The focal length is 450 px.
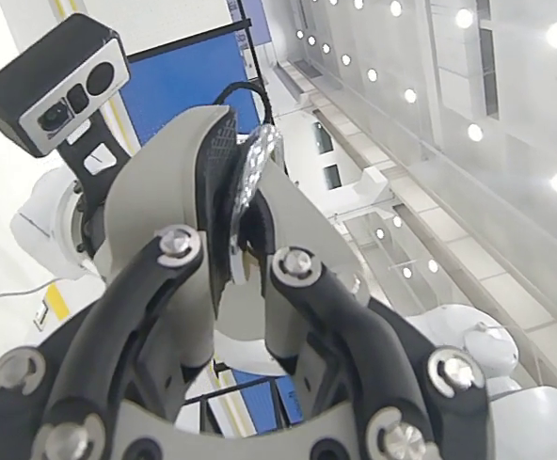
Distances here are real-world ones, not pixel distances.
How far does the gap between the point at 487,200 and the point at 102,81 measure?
6.722m

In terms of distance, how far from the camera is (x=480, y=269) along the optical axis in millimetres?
6545

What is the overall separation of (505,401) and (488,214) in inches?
252.50

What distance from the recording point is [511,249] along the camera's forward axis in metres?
6.233

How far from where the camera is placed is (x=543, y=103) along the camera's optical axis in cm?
480.9

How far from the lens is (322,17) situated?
774.5 cm

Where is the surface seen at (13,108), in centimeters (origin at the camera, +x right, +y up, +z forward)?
(-11.3, 5.0, 17.8)

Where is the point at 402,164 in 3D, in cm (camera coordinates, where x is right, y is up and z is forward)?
(209.4, 111.5, 769.5)

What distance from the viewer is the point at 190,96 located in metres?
3.184

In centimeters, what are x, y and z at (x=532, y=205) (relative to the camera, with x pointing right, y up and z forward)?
(308.1, 30.0, 564.6)

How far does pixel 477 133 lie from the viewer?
5955 millimetres

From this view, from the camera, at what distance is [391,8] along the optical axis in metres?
6.467

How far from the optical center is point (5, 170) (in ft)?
1.666

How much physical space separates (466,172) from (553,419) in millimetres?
6477

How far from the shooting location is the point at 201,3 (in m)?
2.870
